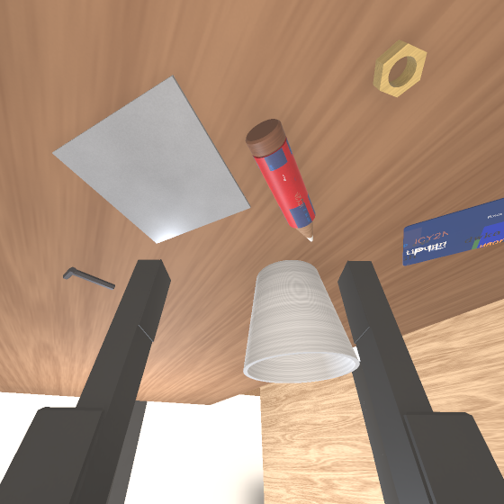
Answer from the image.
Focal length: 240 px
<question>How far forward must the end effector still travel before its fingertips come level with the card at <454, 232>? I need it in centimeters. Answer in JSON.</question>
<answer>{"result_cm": 5.5}</answer>
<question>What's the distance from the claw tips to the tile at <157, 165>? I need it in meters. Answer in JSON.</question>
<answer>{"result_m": 0.080}</answer>
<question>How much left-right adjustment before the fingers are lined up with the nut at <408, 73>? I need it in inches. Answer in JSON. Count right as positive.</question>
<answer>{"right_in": 2.6}</answer>
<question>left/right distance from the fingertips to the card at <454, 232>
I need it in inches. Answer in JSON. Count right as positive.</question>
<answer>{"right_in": 6.1}</answer>
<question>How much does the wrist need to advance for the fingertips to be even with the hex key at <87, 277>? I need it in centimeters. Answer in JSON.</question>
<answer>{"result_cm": 4.3}</answer>
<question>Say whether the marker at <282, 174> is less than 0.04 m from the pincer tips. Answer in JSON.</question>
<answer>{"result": false}</answer>
